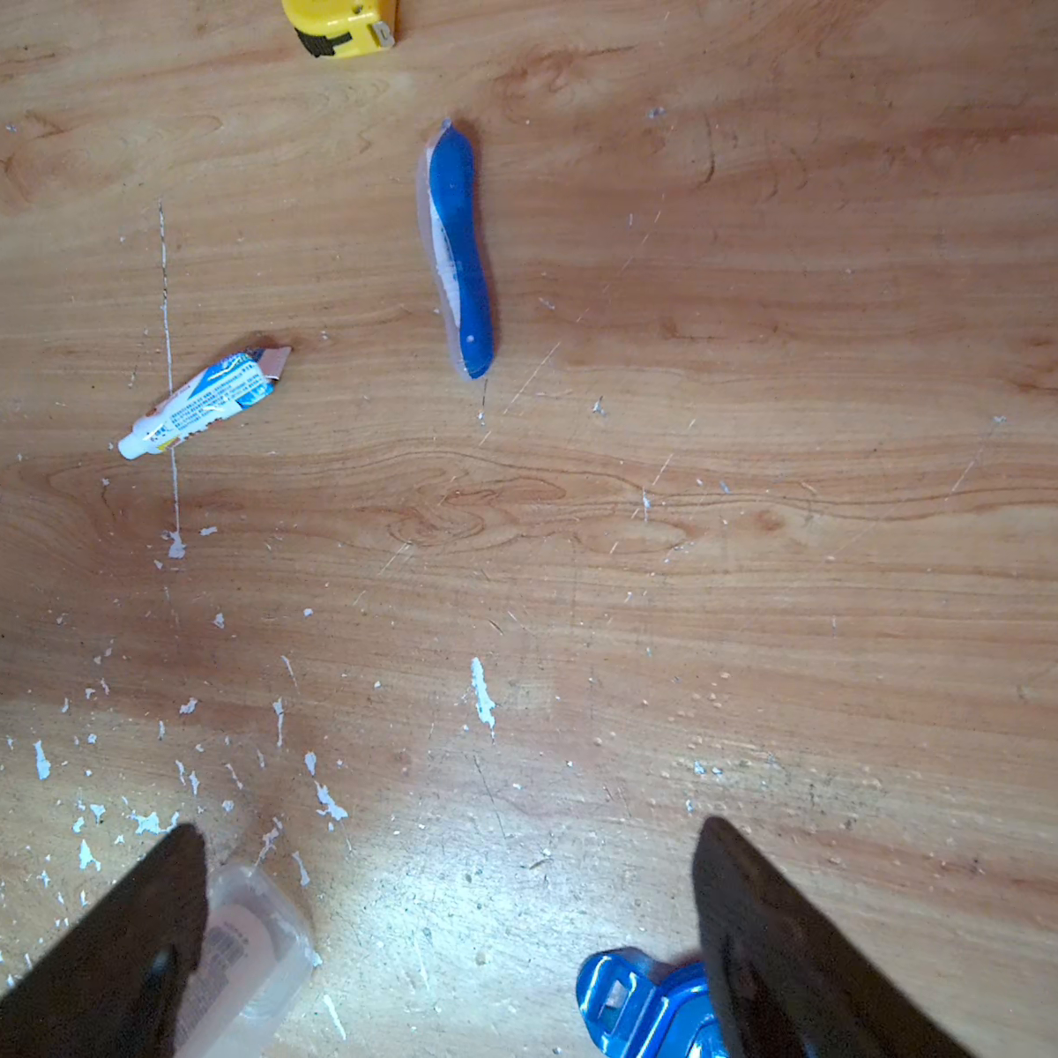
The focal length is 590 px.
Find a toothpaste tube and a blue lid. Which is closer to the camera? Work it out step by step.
Toothpaste tube: at (233, 383), depth ≈ 28.3 cm
Blue lid: at (650, 1019), depth ≈ 23.2 cm
Comparison: 23.2 < 28.3
Answer: blue lid
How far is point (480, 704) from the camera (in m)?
0.261
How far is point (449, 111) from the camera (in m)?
0.277
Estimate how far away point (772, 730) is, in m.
0.229
